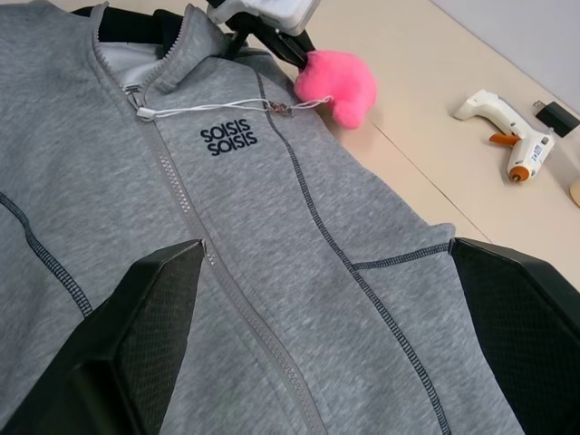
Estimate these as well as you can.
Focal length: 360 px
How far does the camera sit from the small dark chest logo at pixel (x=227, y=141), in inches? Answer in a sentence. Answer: The range from the camera to the small dark chest logo at pixel (x=227, y=141) is 11.5 inches.
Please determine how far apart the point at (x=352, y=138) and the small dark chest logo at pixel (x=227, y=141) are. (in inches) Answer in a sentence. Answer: The distance separating the point at (x=352, y=138) and the small dark chest logo at pixel (x=227, y=141) is roughly 6.1 inches.
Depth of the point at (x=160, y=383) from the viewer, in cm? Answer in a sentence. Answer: The point at (x=160, y=383) appears at a camera distance of 7.2 centimeters.
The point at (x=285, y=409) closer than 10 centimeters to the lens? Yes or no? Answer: no
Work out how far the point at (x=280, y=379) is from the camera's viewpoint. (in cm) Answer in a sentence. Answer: Relative to the camera, the point at (x=280, y=379) sits at a depth of 21.0 centimeters.
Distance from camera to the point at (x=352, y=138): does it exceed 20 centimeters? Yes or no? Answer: yes
